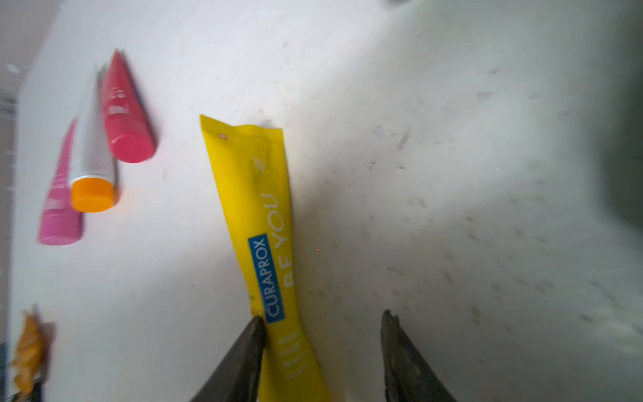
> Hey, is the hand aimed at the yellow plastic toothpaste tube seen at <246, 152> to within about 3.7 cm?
no
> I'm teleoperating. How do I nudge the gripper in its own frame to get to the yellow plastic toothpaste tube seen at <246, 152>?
left: 3.5 cm, up: 5.7 cm, forward: 4.2 cm
